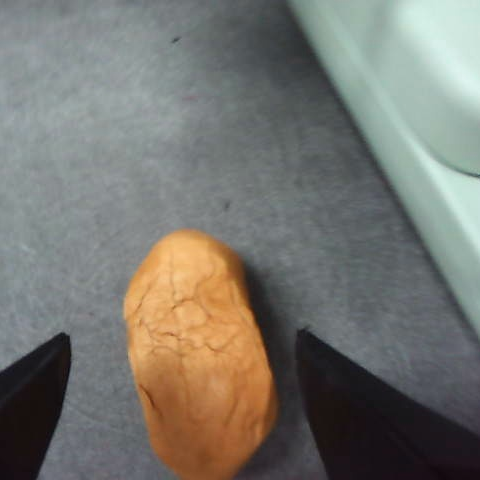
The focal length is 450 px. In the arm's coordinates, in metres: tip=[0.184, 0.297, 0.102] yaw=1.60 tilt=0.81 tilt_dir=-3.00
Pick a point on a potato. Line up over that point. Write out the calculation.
Potato: at (204, 380)
Going straight down, the gripper lands at: (194, 366)
Offset right in the image: about 0.003 m
Offset up in the image: about -0.004 m
Image right, in the arm's axes = (cos(yaw), sin(yaw)) = (cos(1.60), sin(1.60)) = (-0.029, 1.000)
Image up, in the arm's axes = (-sin(yaw), cos(yaw)) = (-1.000, -0.029)
Move = offset right * image right + offset up * image up = 0.003 * (-0.029, 1.000) + (-0.004) * (-1.000, -0.029) = (0.004, 0.003) m
Target = tip + move = (0.184, 0.297) + (0.004, 0.003) = (0.188, 0.300) m
Length of the move = sqrt(0.004^2 + 0.003^2) = 0.005 m
Lined up before moving (within 0.02 m)? 0.005 < 0.02, so yes
